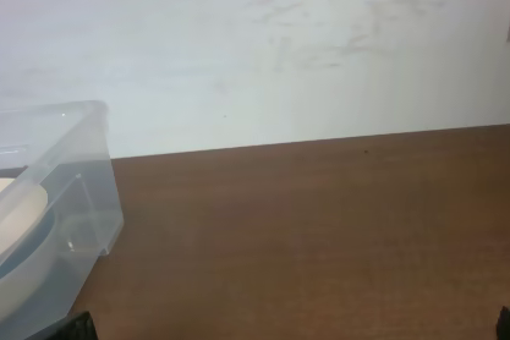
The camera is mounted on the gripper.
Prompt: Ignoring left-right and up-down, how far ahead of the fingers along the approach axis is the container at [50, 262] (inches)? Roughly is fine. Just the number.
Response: 7

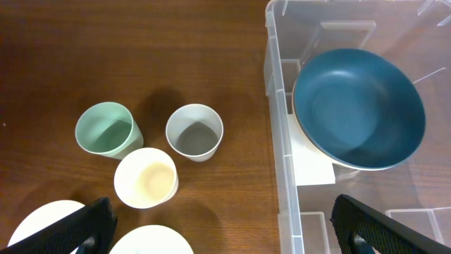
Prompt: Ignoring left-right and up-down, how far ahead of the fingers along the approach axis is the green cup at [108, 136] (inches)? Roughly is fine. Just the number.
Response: 10

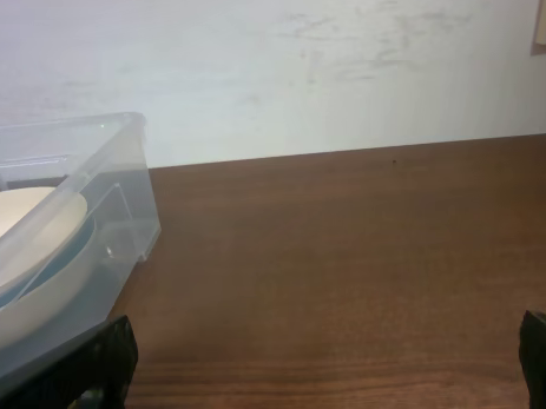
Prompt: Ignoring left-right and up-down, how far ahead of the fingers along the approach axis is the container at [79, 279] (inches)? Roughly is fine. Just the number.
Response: 7

